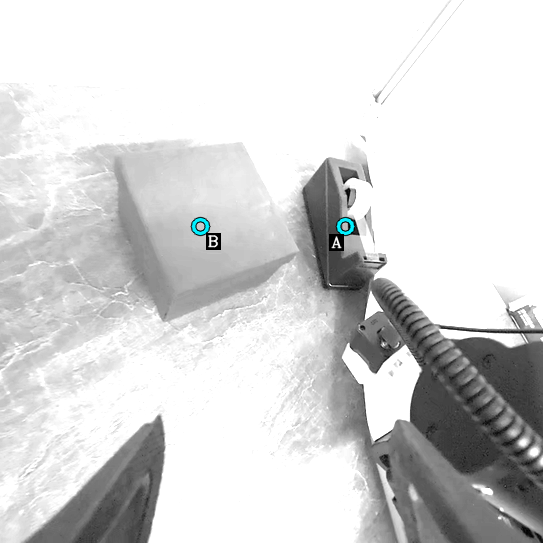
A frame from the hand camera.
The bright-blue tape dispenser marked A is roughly 7.7 cm across.
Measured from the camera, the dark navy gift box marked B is 26.9 cm away.
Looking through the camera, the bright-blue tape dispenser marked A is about 37.5 cm away.
